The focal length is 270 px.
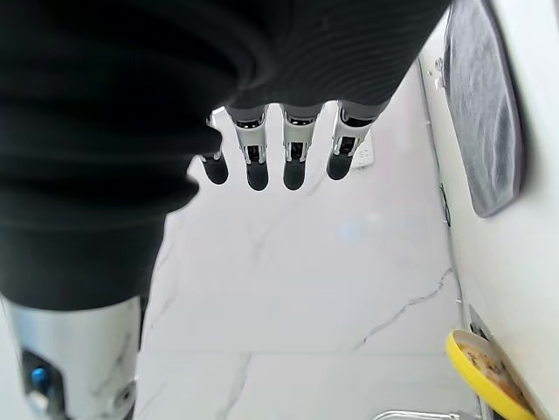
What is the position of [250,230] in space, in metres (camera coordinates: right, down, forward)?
(-0.060, 0.018, 0.982)

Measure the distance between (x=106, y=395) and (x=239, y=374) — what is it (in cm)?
110.2

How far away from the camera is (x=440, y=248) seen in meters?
0.756

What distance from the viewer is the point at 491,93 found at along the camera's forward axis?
1.075ft

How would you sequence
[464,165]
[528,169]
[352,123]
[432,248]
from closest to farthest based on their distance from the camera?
[352,123]
[528,169]
[464,165]
[432,248]

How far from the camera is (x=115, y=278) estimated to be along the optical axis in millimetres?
61

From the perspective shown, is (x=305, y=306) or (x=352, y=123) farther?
(x=305, y=306)

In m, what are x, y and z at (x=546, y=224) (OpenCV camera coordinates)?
(0.264, -0.002, 0.258)

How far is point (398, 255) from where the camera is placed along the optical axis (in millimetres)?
801

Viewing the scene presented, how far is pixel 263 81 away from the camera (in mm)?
74

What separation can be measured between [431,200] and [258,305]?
0.642 m

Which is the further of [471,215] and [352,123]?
[471,215]

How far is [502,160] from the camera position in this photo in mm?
324

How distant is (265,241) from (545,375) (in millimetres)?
742

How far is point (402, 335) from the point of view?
32.23 inches

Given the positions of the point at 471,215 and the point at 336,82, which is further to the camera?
the point at 471,215

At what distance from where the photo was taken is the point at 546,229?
0.260 m

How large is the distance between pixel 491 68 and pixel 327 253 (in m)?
0.630

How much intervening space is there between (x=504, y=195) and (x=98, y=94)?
16.95 inches

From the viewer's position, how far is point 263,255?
967 mm

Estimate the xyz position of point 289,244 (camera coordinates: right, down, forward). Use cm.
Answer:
(7.6, 6.4, 92.7)

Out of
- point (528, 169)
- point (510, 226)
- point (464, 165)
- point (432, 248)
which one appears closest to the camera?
point (528, 169)

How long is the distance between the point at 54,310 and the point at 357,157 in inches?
32.66
